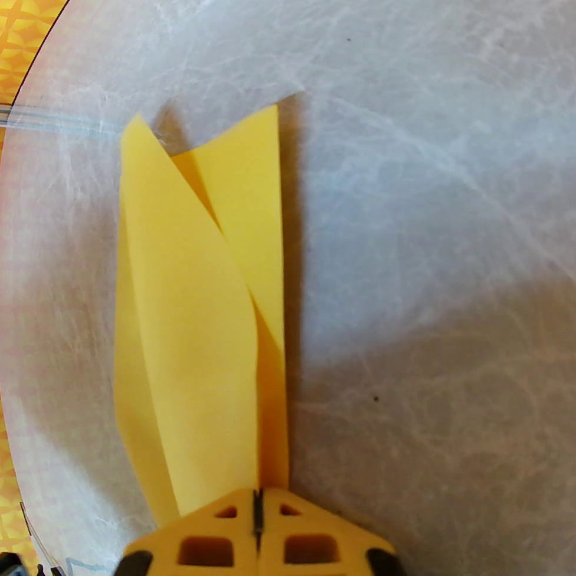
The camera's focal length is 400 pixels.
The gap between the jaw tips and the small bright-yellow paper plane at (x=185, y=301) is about 6 cm.
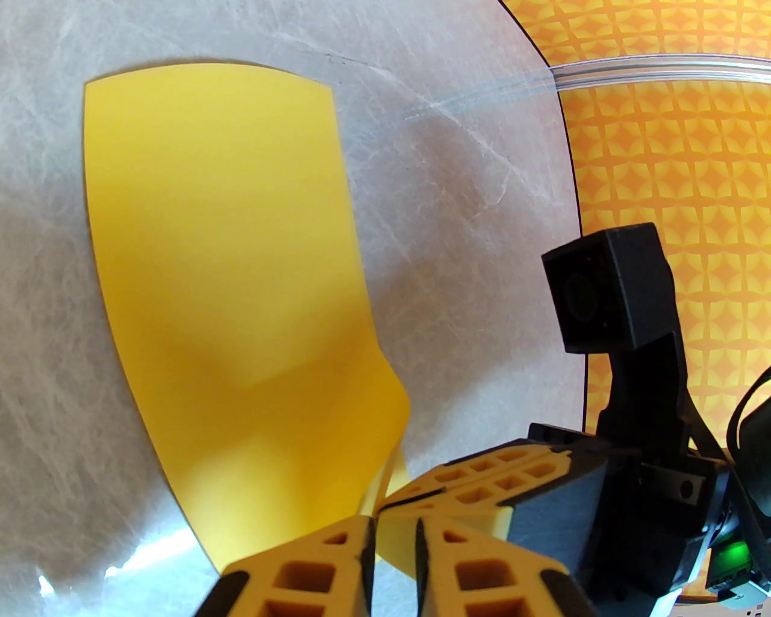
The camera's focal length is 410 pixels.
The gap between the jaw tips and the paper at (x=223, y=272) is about 8 cm.
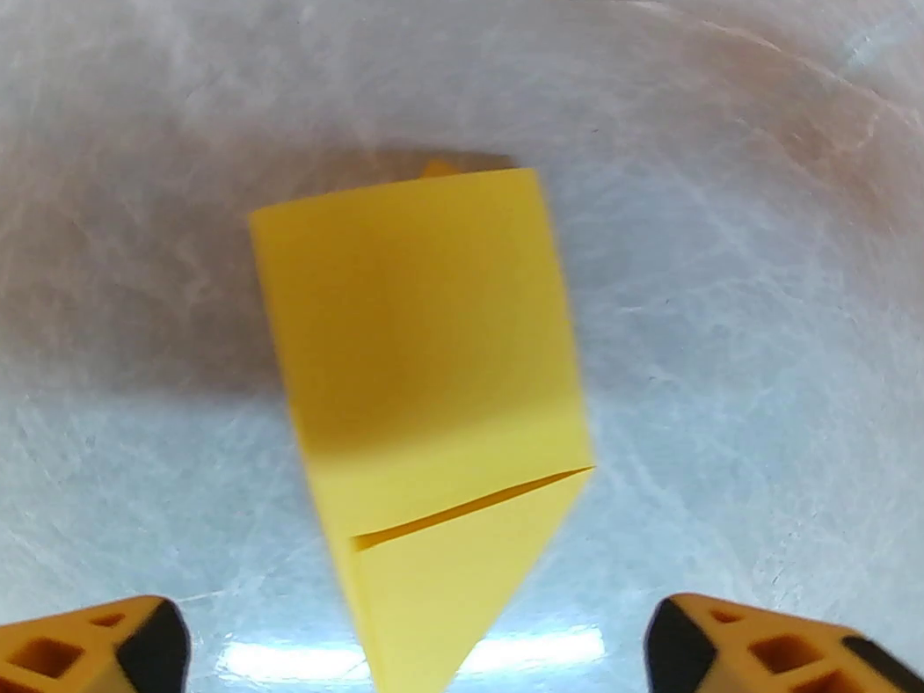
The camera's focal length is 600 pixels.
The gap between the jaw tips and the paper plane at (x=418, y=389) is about 10 cm.
